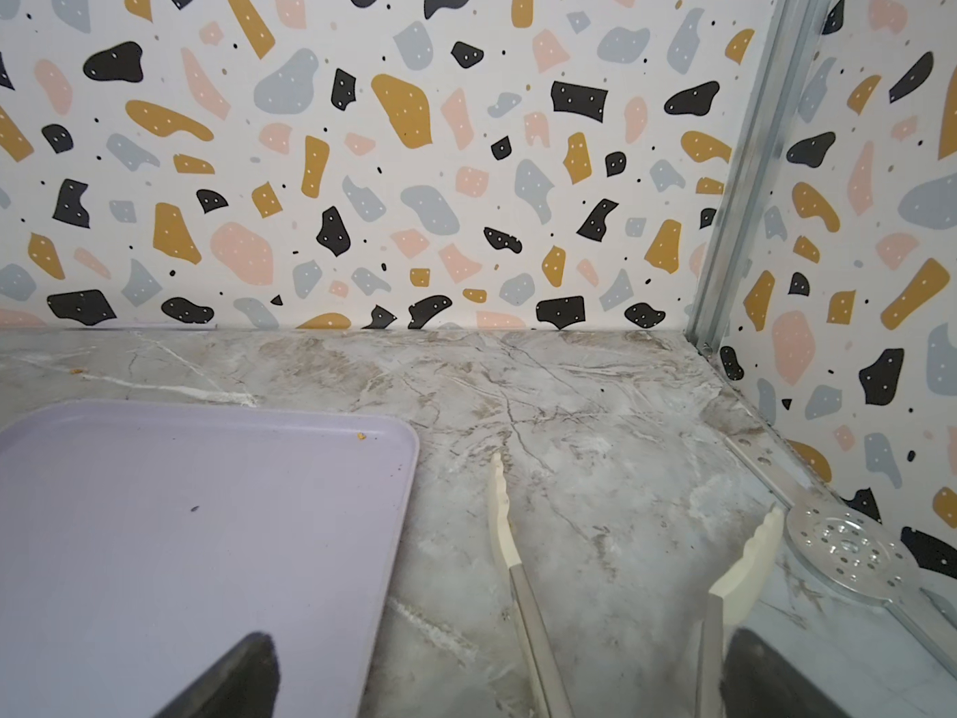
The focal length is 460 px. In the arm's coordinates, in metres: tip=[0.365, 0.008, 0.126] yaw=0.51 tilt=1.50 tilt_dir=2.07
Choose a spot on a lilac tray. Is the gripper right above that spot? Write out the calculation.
Lilac tray: pixel (134, 531)
Where the gripper would land: below the image
Offset right in the image ≈ -0.191 m
Offset up in the image ≈ 0.128 m
Image right, in the arm's axes = (cos(yaw), sin(yaw)) = (cos(0.51), sin(0.51)) = (0.873, 0.488)
Image up, in the arm's axes = (-sin(yaw), cos(yaw)) = (-0.488, 0.873)
Move = offset right × image right + offset up × image up = -0.191 × (0.873, 0.488) + 0.128 × (-0.488, 0.873) = (-0.229, 0.019) m
Target = tip + move = (0.365, 0.008) + (-0.229, 0.019) = (0.136, 0.027) m
Length of the move = √((-0.229)² + 0.019²) = 0.230 m
Lined up (within 0.02 m)? 0.230 ≥ 0.02, so no
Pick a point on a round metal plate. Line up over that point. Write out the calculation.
Round metal plate: pixel (840, 540)
Where the gripper would land: below the image
Offset right in the image ≈ 0.211 m
Offset up in the image ≈ 0.134 m
Image right, in the arm's axes = (cos(yaw), sin(yaw)) = (cos(0.51), sin(0.51)) = (0.873, 0.488)
Image up, in the arm's axes = (-sin(yaw), cos(yaw)) = (-0.488, 0.873)
Move = offset right × image right + offset up × image up = 0.211 × (0.873, 0.488) + 0.134 × (-0.488, 0.873) = (0.119, 0.220) m
Target = tip + move = (0.365, 0.008) + (0.119, 0.220) = (0.484, 0.228) m
Length of the move = √(0.119² + 0.220²) = 0.250 m
Lined up before the move (within 0.02 m)? 0.250 ≥ 0.02, so no
